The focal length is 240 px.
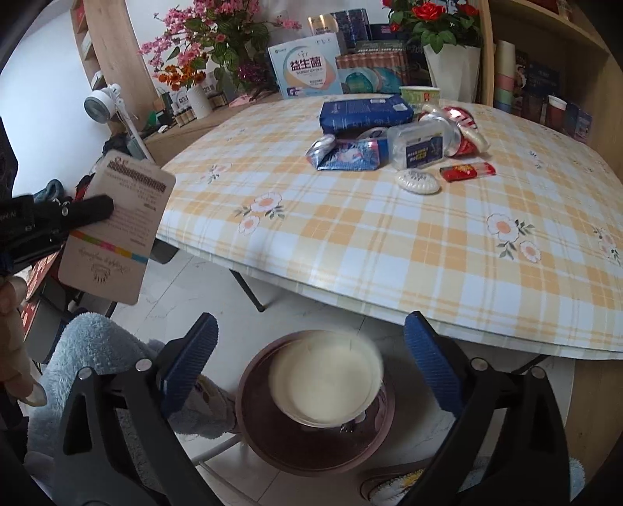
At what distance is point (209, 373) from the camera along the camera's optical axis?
2.103 ft

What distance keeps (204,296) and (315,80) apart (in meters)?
0.892

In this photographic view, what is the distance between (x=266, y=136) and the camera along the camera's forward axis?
449 millimetres

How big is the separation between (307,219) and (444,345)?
19.0 cm

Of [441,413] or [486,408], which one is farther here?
[441,413]

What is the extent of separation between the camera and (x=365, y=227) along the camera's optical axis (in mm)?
222

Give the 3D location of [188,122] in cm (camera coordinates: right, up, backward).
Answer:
(-72.7, 74.7, -113.1)

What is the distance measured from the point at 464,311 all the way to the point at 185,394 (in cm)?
18.6

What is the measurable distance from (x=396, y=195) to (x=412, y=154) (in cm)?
6.1

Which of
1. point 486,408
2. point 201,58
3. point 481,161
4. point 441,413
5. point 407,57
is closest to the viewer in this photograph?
point 486,408

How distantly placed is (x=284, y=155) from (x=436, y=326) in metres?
0.324

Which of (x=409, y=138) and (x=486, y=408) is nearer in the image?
(x=486, y=408)

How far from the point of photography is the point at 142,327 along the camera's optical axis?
80.4 cm

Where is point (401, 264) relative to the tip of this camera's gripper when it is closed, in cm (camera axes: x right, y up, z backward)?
(7.2, 2.4, -5.8)

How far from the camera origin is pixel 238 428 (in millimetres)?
453

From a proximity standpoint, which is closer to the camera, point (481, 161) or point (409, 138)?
point (409, 138)

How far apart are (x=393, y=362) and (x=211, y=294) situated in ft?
2.222

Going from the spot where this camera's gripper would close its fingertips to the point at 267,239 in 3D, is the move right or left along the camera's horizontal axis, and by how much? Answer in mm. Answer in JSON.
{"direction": "left", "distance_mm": 47}

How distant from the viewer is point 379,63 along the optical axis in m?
0.487

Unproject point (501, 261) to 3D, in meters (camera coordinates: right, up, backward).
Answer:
(0.165, -0.011, -0.161)

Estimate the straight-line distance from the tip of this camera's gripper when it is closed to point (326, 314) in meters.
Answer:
0.603

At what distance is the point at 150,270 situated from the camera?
3.380 feet

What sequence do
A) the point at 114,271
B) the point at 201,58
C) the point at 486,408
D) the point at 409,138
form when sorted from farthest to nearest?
1. the point at 201,58
2. the point at 409,138
3. the point at 114,271
4. the point at 486,408

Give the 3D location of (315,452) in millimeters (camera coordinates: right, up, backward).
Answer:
(7, -447, -387)

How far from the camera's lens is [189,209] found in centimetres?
32.2

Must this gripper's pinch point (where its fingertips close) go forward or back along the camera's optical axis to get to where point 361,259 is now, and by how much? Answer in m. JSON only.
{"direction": "forward", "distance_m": 0.072}

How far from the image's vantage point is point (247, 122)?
0.572 metres
